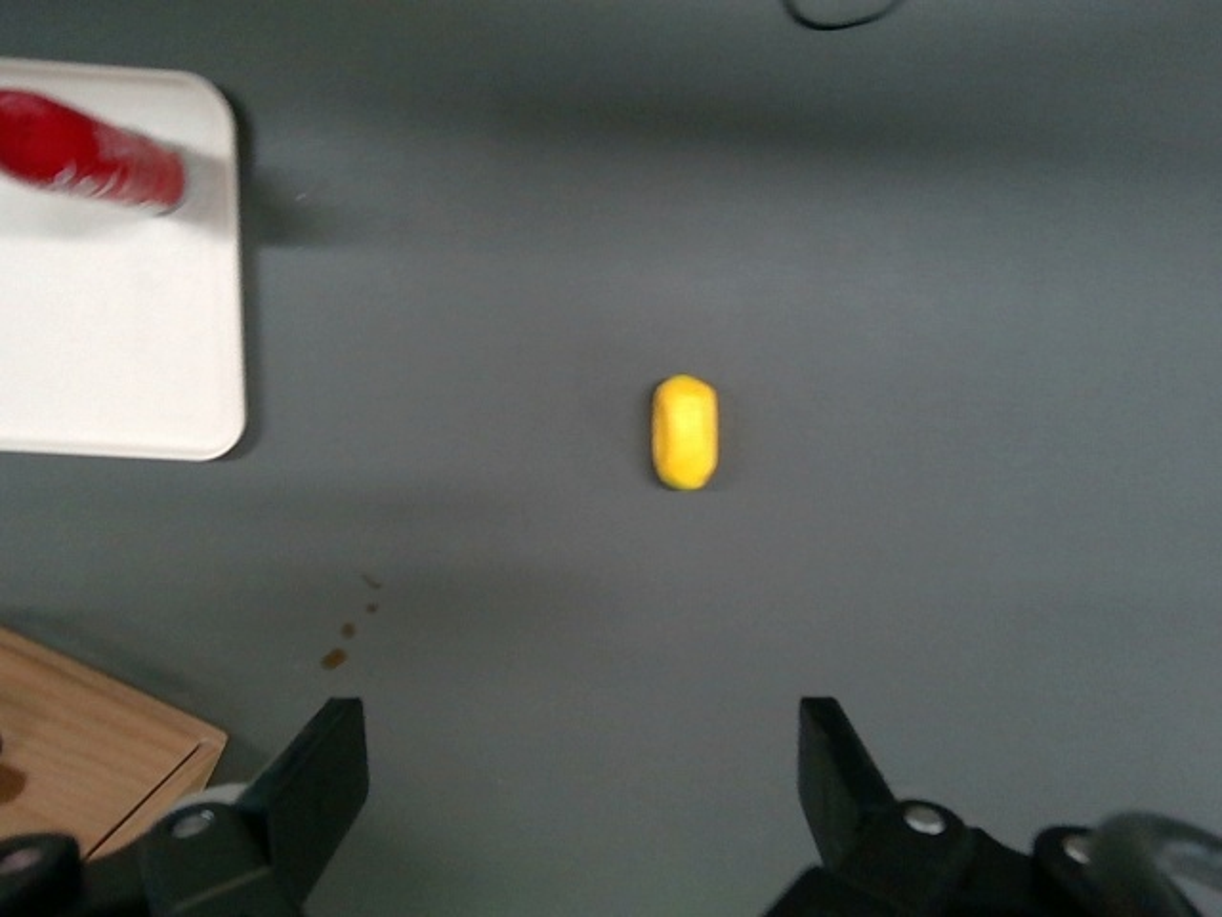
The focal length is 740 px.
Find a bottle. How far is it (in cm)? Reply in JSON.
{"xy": [58, 148], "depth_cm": 39.6}
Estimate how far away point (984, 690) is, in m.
0.61
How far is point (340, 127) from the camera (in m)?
0.51
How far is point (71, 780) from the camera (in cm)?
48.6
